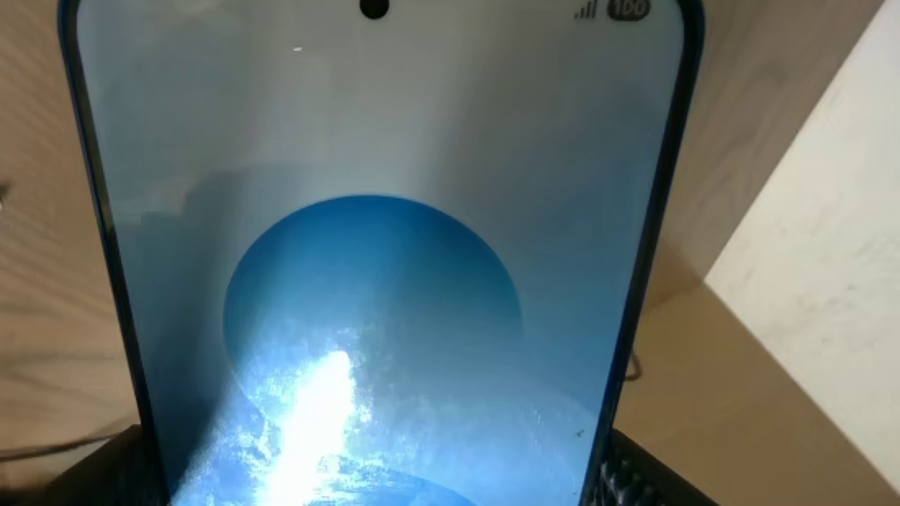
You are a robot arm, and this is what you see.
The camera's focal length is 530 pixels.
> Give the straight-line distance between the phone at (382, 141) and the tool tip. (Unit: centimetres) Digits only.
5.8
